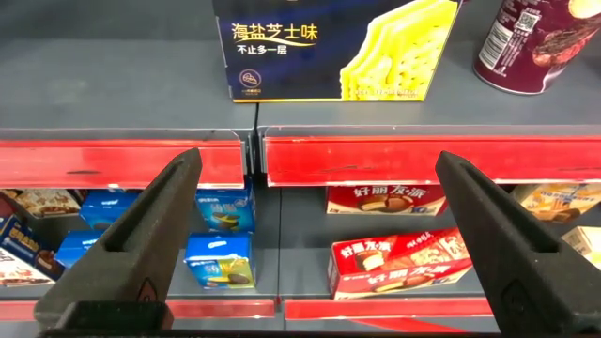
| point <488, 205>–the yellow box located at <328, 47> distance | 166 mm |
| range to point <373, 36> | 215 mm |
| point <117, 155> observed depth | 234 mm |
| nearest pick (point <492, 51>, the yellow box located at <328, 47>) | The yellow box located at <328, 47> |
